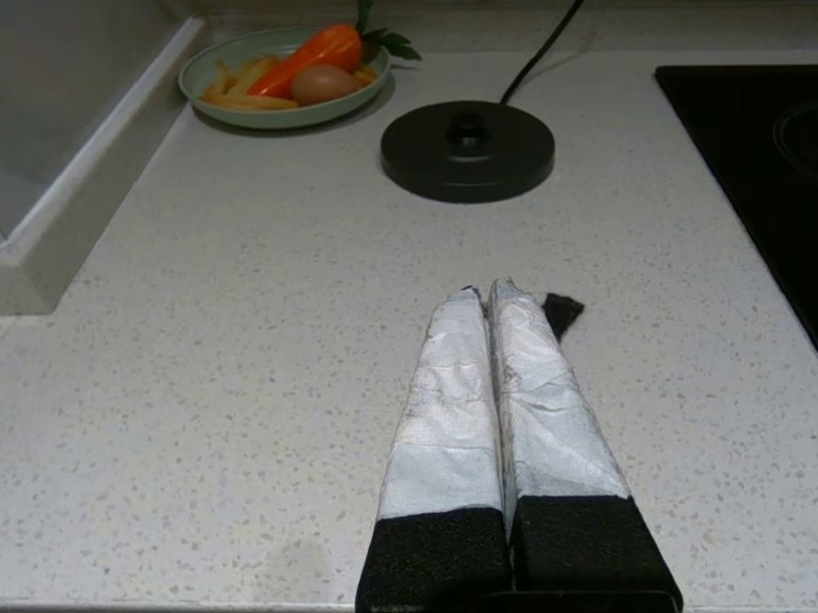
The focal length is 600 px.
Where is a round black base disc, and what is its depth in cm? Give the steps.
Location: (468, 150)
Endpoints: (381, 151), (554, 151)
Size in pixels = 554 - 381 = 173 px
Physical size: about 13.3 cm
Distance = focal length * physical size / size in pixels = 600 * 13.3 / 173 = 46.1 cm
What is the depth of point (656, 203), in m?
0.424
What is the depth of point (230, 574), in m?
0.252
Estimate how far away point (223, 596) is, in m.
0.246
